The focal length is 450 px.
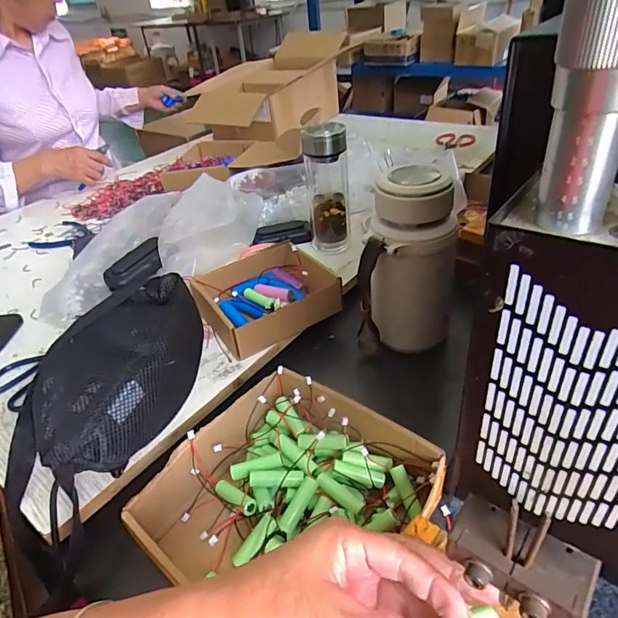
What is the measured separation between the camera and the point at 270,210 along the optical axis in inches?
31.80

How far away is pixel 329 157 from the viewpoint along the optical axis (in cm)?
64.7

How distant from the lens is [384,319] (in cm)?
56.2

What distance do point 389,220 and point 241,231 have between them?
13.20 inches

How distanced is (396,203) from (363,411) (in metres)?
0.213

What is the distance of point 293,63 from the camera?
142.4cm

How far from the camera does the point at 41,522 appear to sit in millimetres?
402

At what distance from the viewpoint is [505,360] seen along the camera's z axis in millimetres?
149

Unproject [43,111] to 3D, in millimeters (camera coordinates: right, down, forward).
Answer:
(-672, -499, 1143)

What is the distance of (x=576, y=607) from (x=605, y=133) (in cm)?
17.6

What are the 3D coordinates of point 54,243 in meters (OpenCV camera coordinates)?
(-0.494, -0.128, 0.878)

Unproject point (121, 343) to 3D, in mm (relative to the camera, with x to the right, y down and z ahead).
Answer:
(-199, 37, 480)

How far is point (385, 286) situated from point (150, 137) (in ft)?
4.601

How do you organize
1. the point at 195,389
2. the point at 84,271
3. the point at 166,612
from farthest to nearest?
1. the point at 84,271
2. the point at 195,389
3. the point at 166,612

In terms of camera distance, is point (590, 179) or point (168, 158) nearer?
point (590, 179)

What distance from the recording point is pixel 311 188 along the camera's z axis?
0.738 metres

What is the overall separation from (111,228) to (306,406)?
516 mm

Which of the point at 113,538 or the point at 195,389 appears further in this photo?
the point at 195,389

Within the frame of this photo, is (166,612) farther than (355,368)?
No

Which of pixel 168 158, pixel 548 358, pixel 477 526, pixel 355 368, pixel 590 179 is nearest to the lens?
pixel 590 179

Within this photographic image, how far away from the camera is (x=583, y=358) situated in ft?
0.430

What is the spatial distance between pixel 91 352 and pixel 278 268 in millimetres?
279

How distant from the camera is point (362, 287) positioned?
1.813ft
